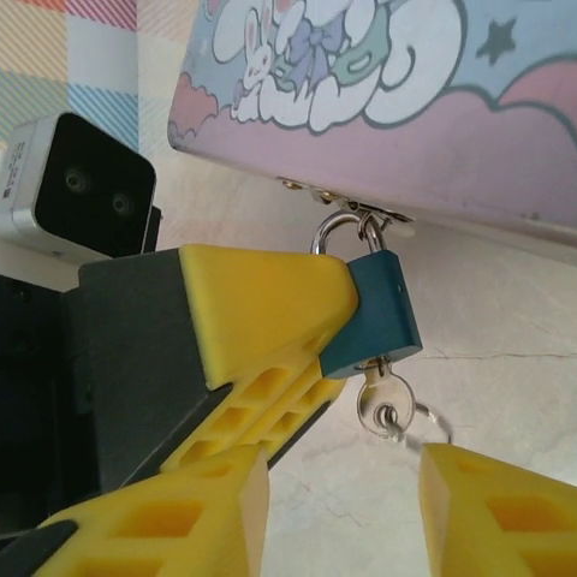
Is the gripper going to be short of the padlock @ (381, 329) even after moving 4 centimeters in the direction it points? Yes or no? No.
